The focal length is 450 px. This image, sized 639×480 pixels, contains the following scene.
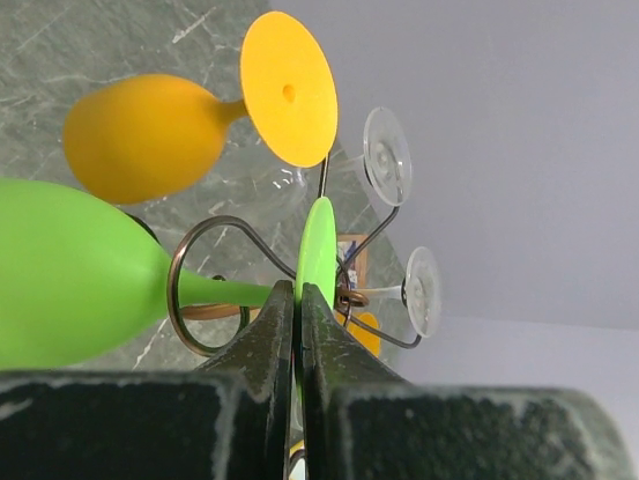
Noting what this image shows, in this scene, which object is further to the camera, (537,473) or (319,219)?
(319,219)

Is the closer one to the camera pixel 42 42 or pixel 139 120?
pixel 139 120

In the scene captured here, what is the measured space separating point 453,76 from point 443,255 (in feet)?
1.388

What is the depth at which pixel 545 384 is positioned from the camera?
934mm

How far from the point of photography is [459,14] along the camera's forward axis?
0.627 m

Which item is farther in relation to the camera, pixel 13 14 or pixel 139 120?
pixel 13 14

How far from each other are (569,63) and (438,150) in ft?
0.803

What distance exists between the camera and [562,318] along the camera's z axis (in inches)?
39.07

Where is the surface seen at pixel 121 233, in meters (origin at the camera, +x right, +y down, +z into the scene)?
(-0.082, -0.003, 0.185)

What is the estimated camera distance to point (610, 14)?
1.831ft

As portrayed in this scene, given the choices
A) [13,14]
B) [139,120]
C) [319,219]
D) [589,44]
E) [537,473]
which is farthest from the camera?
[589,44]

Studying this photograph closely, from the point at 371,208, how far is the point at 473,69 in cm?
38.4

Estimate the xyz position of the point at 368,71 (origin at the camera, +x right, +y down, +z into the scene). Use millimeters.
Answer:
(80, -279, 750)

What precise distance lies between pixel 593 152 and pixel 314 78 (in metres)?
0.618

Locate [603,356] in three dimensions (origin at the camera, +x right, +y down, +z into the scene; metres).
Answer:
(0.572, 0.235, 0.923)

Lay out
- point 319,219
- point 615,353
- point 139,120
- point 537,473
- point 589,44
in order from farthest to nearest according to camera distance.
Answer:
point 615,353, point 589,44, point 139,120, point 319,219, point 537,473

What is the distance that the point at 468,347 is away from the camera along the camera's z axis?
1069 mm

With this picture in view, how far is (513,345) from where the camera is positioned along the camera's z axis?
1.025 meters

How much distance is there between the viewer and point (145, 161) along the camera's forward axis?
0.270m

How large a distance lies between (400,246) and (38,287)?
92.8 centimetres

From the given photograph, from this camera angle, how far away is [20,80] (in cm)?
41.7

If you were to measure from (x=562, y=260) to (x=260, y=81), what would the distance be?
0.837m

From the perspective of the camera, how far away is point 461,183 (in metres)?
0.841
